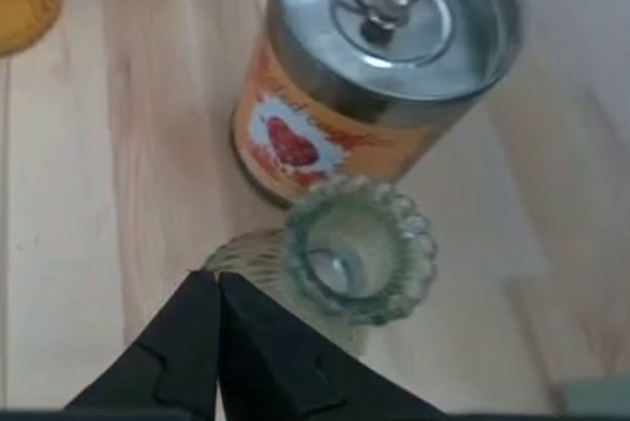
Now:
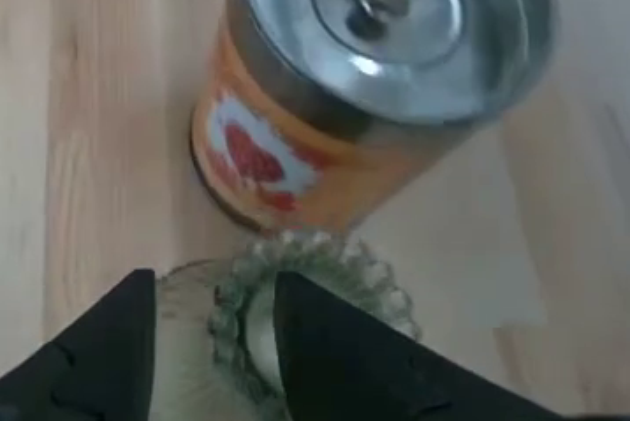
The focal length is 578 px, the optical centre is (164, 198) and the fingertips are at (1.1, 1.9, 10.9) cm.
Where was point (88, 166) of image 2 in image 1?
[148, 165]
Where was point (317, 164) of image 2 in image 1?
[346, 145]
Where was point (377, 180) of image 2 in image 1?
[395, 155]
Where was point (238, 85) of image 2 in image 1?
[278, 87]
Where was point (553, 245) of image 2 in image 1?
[549, 208]
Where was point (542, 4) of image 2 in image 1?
[513, 8]
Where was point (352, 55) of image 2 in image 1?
[368, 57]
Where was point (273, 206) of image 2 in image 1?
[309, 186]
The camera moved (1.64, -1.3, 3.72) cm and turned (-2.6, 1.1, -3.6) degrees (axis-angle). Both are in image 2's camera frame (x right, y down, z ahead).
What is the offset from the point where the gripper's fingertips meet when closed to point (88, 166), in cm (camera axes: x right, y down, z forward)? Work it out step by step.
In image 1: (148, 165)
Lens distortion: small
With the camera's turn undone = (148, 165) rotated by (2.6, -1.1, 3.6) degrees = (140, 137)
Parallax in x = 140 − 88 = 52 px
Pixels from centre = 140 − 164 = -24 px
Depth = (focal length × move right − pixels from centre × move ahead) ÷ parallax = (578 × 1.64 − (-24) × 3.72) ÷ 52 = (947.92 − (-89.28)) ÷ 52 = 1037.2 ÷ 52 = 19.9 cm
Right of the camera = (x − centre x) × depth ÷ focal length = (88 − 164) × 19.9 ÷ 578 = -2.6 cm
Down from the camera = (y − centre y) × depth ÷ focal length = (166 − 198) × 19.9 ÷ 578 = -1.1 cm
Offset = (right, down, depth) − fingertips = (-2.6, -1.1, 19.9) − (1.1, 1.9, 10.9) = (-3.7, -3.0, 9.0) cm
If I closed now, would that point be between the fingertips? no
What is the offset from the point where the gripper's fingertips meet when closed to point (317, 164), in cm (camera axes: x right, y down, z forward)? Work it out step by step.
In image 1: (346, 145)
Lens distortion: small
With the camera's turn undone = (346, 145) rotated by (2.6, -1.1, 3.6) degrees = (338, 130)
Parallax in y = 130 − 164 = -34 px
Pixels from centre = 130 − 198 = -68 px
Depth = (focal length × move down − pixels from centre × move ahead) ÷ parallax = (578 × (-1.3) − (-68) × 3.72) ÷ (-34) = (-751.4 − (-252.96)) ÷ (-34) = -498.44 ÷ (-34) = 14.7 cm
Right of the camera = (x − centre x) × depth ÷ focal length = (317 − 164) × 14.7 ÷ 578 = 3.9 cm
Down from the camera = (y − centre y) × depth ÷ focal length = (164 − 198) × 14.7 ÷ 578 = -0.9 cm
Offset = (right, down, depth) − fingertips = (3.9, -0.9, 14.7) − (1.1, 1.9, 10.9) = (2.8, -2.8, 3.8) cm
If I closed now, would that point be between the fingertips? no
